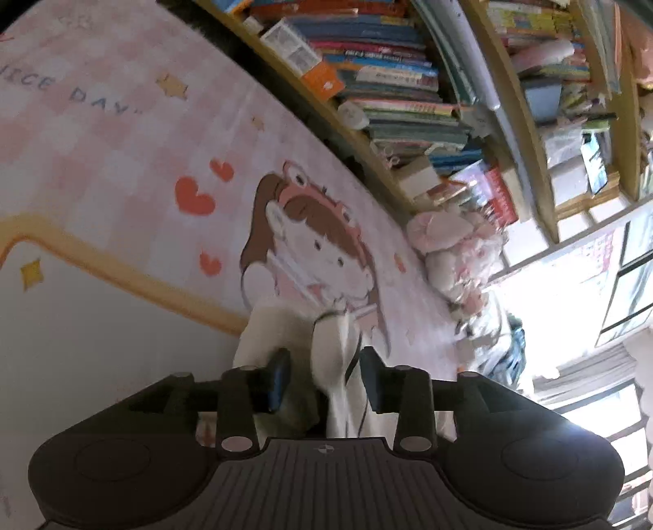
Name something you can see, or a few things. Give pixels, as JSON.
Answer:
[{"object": "garment", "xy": [333, 359]}]

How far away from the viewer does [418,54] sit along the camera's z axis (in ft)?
1.225

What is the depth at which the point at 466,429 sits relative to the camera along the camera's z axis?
0.061m

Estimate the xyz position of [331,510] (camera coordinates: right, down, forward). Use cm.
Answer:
(0.1, 4.1, 4.3)

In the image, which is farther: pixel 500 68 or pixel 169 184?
pixel 500 68

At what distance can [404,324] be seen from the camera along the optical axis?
401 millimetres

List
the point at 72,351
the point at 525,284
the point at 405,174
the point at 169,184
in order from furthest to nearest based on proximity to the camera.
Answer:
the point at 525,284 > the point at 405,174 > the point at 169,184 > the point at 72,351

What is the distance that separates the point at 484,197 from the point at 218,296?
0.622 metres

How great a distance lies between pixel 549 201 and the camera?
1.754ft

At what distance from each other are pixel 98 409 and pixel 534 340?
8.879 feet

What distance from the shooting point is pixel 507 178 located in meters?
0.567

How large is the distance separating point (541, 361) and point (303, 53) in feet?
10.358

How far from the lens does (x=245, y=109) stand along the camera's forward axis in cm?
29.1

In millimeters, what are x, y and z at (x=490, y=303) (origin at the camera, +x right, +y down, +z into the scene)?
(610, 89, 1026)

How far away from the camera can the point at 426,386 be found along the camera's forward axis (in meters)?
0.085

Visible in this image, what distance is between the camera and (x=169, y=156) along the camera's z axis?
18.3 cm

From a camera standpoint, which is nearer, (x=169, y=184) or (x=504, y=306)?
(x=169, y=184)

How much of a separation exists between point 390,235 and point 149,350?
437 mm
